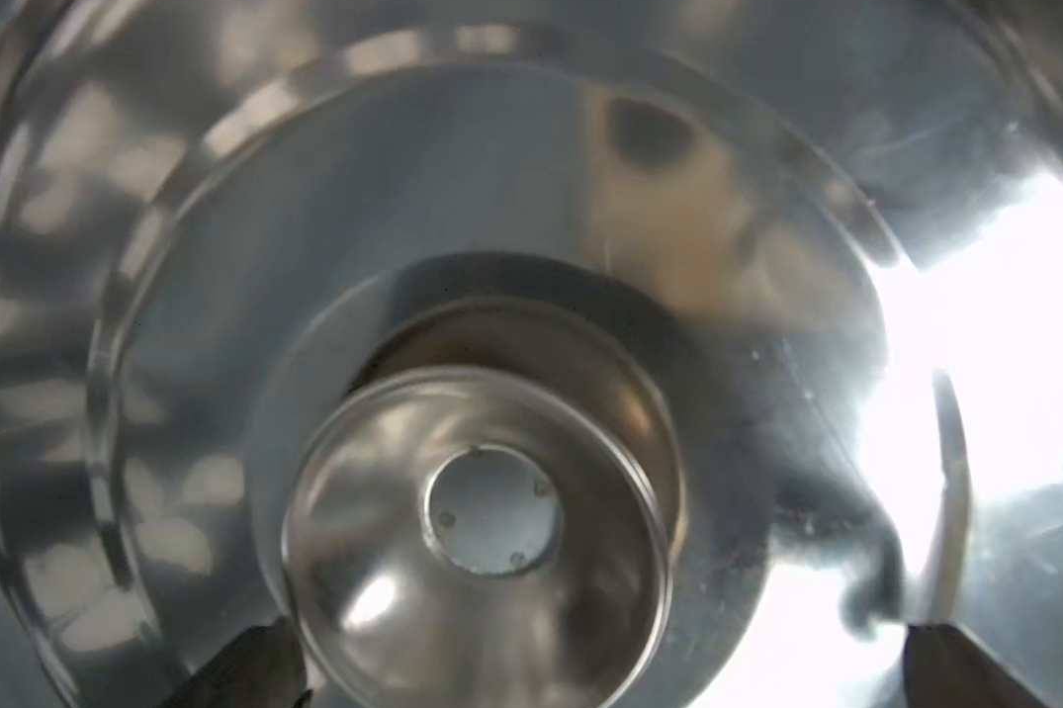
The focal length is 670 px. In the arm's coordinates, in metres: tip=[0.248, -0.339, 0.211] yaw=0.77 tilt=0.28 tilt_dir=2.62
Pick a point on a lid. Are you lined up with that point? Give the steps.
Lid: at (692, 163)
Going straight down, the gripper lands at: (609, 565)
Gap right in the image ≈ 0.013 m
Gap up in the image ≈ 0.064 m
Image right, in the arm's axes = (cos(yaw), sin(yaw)) = (cos(0.77), sin(0.77)) = (0.718, 0.696)
Image up, in the arm's axes = (-sin(yaw), cos(yaw)) = (-0.696, 0.718)
Move = gap right × image right + gap up × image up = 0.013 × (0.718, 0.696) + 0.064 × (-0.696, 0.718) = (-0.035, 0.055) m
Target = tip + move = (0.248, -0.339) + (-0.035, 0.055) = (0.213, -0.284) m
Length of the move = √((-0.035)² + 0.055²) = 0.065 m
Lined up (within 0.02 m)? 0.065 ≥ 0.02, so no
